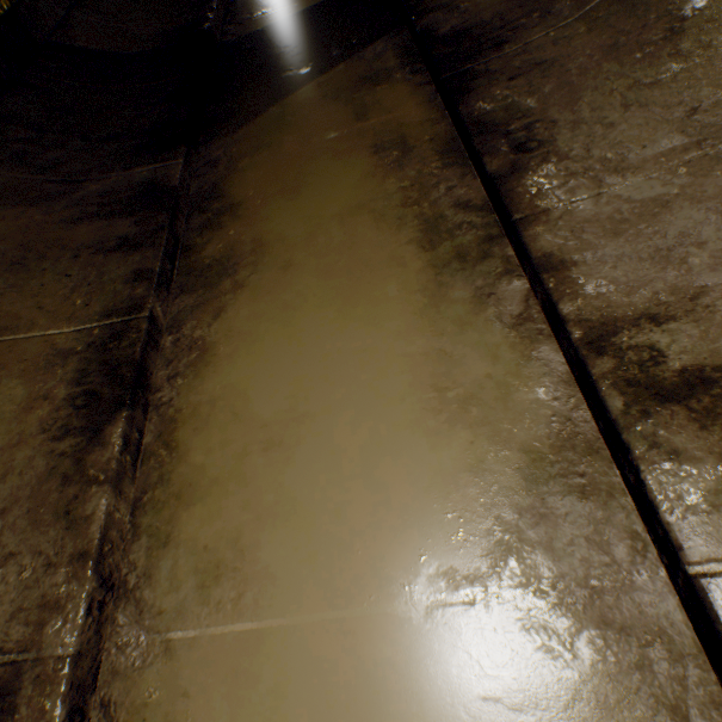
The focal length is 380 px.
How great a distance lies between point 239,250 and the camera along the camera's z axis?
203 cm

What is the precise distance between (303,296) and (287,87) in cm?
209

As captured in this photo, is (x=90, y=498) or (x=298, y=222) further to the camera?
(x=298, y=222)

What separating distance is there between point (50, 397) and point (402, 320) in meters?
1.52

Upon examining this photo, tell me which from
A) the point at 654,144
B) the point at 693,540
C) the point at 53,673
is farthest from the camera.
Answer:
the point at 654,144

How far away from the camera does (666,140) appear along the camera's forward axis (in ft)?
4.88

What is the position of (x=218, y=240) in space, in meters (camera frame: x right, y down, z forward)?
(-0.79, -0.67, 2.11)

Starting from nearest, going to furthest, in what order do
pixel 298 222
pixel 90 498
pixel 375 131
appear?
pixel 90 498
pixel 298 222
pixel 375 131

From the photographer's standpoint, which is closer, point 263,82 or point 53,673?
point 53,673

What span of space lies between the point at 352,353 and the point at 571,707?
1.18 meters

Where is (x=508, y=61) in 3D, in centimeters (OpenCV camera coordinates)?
(81, -163, 209)

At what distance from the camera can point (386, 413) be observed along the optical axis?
1.39 meters

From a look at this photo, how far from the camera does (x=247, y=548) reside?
4.12 feet

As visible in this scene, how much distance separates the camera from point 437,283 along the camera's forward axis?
1.63 metres

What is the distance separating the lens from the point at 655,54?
5.51 ft

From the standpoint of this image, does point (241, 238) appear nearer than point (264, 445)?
No

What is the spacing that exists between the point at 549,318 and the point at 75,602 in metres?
1.81

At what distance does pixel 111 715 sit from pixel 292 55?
408 cm

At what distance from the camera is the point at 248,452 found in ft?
4.68

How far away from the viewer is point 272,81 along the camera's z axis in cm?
296

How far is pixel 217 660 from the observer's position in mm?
1118

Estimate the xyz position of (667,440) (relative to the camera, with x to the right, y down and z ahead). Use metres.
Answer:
(0.82, 0.21, 1.03)

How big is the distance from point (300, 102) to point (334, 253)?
1593 millimetres
